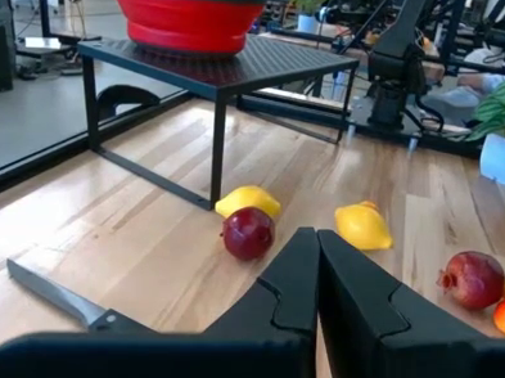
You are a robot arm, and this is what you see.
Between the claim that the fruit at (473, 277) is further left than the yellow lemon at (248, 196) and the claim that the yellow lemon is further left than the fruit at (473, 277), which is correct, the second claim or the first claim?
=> The second claim.
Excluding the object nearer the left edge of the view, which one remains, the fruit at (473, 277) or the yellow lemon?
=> The fruit.
